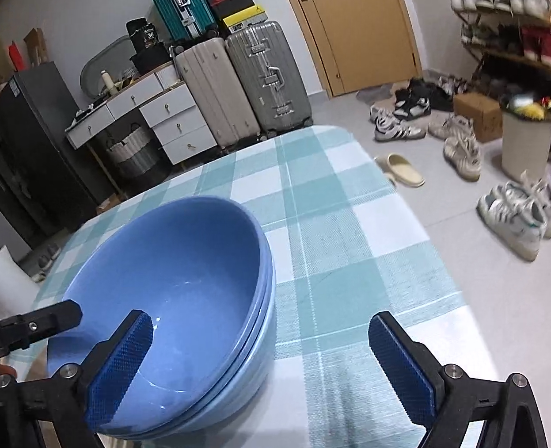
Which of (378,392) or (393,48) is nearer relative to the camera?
(378,392)

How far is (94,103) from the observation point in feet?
5.406

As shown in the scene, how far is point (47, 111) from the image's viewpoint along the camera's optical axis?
1543mm

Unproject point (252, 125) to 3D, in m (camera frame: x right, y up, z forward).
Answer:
(-0.161, 0.705, 1.834)

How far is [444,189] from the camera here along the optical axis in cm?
97.3

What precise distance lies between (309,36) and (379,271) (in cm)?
245.7

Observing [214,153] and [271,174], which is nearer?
[271,174]

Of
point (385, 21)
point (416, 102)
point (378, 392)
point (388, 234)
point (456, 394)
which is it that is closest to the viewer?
point (456, 394)

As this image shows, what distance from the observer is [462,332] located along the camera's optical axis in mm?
157

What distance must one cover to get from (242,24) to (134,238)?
185.9 cm

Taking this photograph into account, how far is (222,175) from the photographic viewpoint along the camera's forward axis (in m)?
0.507

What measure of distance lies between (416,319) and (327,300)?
0.081 meters

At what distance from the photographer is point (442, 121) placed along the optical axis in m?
1.311

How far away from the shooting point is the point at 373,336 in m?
0.107

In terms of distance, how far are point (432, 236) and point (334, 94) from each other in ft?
6.450

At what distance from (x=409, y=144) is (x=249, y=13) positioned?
1350 mm

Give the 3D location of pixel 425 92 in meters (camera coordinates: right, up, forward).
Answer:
(1.037, 0.908, 1.487)

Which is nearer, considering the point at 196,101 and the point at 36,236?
the point at 196,101

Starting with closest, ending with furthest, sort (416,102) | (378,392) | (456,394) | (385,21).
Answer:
(456,394) < (378,392) < (416,102) < (385,21)

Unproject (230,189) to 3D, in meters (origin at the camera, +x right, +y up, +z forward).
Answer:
(-0.075, 0.058, 0.451)

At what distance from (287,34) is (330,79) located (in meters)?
0.598

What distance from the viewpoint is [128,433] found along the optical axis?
0.087 m

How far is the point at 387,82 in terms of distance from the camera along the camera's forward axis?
7.508 ft
